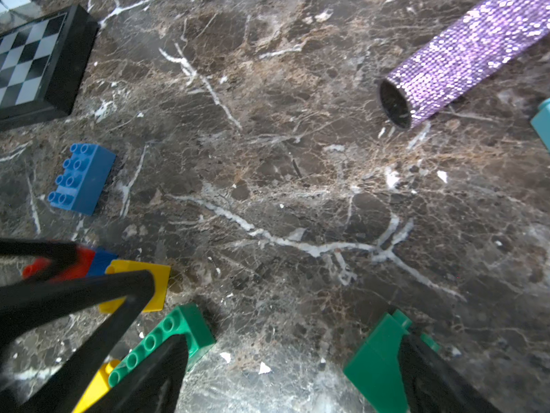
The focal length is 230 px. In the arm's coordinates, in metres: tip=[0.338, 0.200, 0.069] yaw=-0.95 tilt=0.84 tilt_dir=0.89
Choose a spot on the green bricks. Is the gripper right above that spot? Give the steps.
Green bricks: pixel (192, 325)
Going straight down, the gripper lands at: (318, 329)
Gap right in the picture ≈ -0.082 m
Gap up in the picture ≈ 0.001 m
Picture right, in the arm's axes = (cos(yaw), sin(yaw)) = (cos(-0.95), sin(-0.95)) = (0.582, -0.813)
Picture up, in the arm's axes = (-sin(yaw), cos(yaw)) = (0.813, 0.582)
Move = gap right × picture right + gap up × picture up = -0.082 × (0.582, -0.813) + 0.001 × (0.813, 0.582) = (-0.047, 0.067) m
Goal = tip + move = (0.338, 0.200) + (-0.047, 0.067) = (0.291, 0.267) m
Length of the move = √((-0.047)² + 0.067²) = 0.082 m
Lined up (within 0.02 m)? 0.082 ≥ 0.02, so no
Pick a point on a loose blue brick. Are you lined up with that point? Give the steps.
Loose blue brick: pixel (80, 178)
Going straight down, the gripper lands at: (318, 329)
Gap right in the picture ≈ -0.219 m
Gap up in the picture ≈ 0.117 m
Picture right, in the arm's axes = (cos(yaw), sin(yaw)) = (cos(-0.95), sin(-0.95)) = (0.582, -0.813)
Picture up, in the arm's axes = (-sin(yaw), cos(yaw)) = (0.813, 0.582)
Move = gap right × picture right + gap up × picture up = -0.219 × (0.582, -0.813) + 0.117 × (0.813, 0.582) = (-0.032, 0.246) m
Goal = tip + move = (0.338, 0.200) + (-0.032, 0.246) = (0.306, 0.446) m
Length of the move = √((-0.032)² + 0.246²) = 0.248 m
Lined up (within 0.02 m)? 0.248 ≥ 0.02, so no
